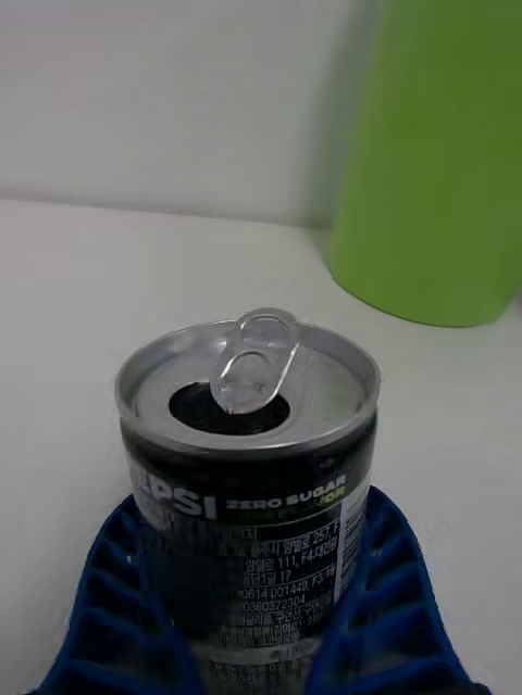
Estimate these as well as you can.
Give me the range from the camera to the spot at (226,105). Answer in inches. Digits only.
13.6
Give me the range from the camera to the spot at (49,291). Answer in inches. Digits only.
11.2
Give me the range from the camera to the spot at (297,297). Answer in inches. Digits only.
12.5
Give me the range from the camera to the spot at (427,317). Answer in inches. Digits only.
12.0
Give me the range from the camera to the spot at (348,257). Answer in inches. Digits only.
12.8
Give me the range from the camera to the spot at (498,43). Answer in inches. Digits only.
8.1
